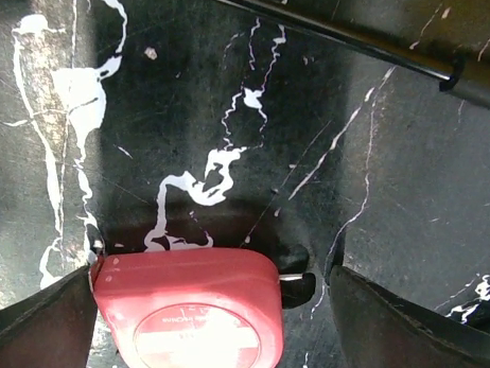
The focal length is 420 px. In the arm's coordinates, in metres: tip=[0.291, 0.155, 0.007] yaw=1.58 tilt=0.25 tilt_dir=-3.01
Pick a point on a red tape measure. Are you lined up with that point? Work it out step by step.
Red tape measure: at (190, 320)
Spot straight below the gripper: (215, 278)
Error right in the picture ≈ -0.008 m
Error up in the picture ≈ -0.001 m
Picture right, in the arm's axes = (cos(yaw), sin(yaw)) = (cos(1.58), sin(1.58)) = (-0.009, 1.000)
Picture up, in the arm's axes = (-sin(yaw), cos(yaw)) = (-1.000, -0.009)
Move = error right * picture right + error up * picture up = -0.008 * (-0.009, 1.000) + (-0.001) * (-1.000, -0.009) = (0.001, -0.008) m
New position = tip + move = (0.291, 0.155) + (0.001, -0.008) = (0.292, 0.147) m
Distance to move = sqrt(0.001^2 + (-0.008)^2) = 0.008 m
Lined up (within 0.02 m)? 0.008 < 0.02, so yes
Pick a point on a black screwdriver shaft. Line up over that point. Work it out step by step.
Black screwdriver shaft: at (354, 45)
Spot straight below the gripper: (215, 278)
Error right in the picture ≈ 0.034 m
Error up in the picture ≈ 0.080 m
Picture right, in the arm's axes = (cos(yaw), sin(yaw)) = (cos(1.58), sin(1.58)) = (-0.009, 1.000)
Picture up, in the arm's axes = (-sin(yaw), cos(yaw)) = (-1.000, -0.009)
Move = error right * picture right + error up * picture up = 0.034 * (-0.009, 1.000) + 0.080 * (-1.000, -0.009) = (-0.080, 0.033) m
New position = tip + move = (0.291, 0.155) + (-0.080, 0.033) = (0.211, 0.188) m
Distance to move = sqrt((-0.080)^2 + 0.033^2) = 0.087 m
Lined up to begin with (within 0.02 m)? 0.087 >= 0.02, so no
